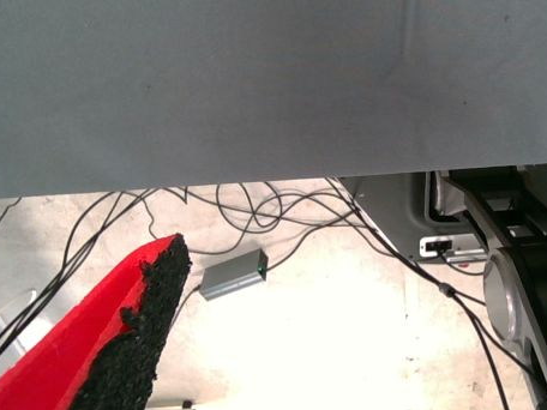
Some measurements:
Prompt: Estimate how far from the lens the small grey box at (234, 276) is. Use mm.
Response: Approximately 1398 millimeters.

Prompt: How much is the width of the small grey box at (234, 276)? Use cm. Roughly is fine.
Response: Roughly 9 centimeters.

